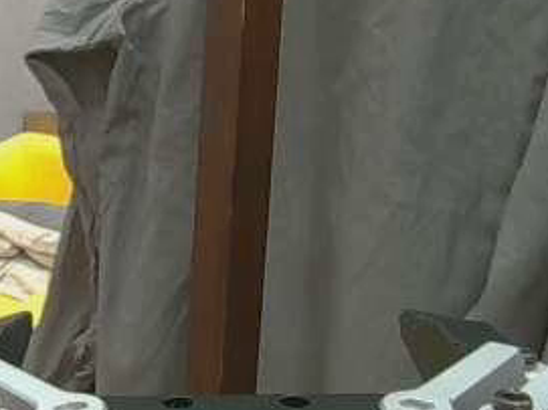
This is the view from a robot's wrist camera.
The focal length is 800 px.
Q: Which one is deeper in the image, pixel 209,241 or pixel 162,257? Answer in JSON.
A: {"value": "pixel 162,257"}
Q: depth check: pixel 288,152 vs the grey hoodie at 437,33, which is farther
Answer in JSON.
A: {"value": "pixel 288,152"}
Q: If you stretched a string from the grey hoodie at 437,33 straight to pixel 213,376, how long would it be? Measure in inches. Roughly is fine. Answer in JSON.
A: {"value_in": 11}
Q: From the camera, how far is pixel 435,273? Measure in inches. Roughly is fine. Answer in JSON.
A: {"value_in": 20}
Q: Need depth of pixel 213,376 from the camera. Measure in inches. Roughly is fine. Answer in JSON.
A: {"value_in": 22}
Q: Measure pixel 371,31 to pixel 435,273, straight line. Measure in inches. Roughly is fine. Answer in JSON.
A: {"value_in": 6}
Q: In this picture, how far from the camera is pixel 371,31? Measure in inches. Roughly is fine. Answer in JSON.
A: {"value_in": 21}
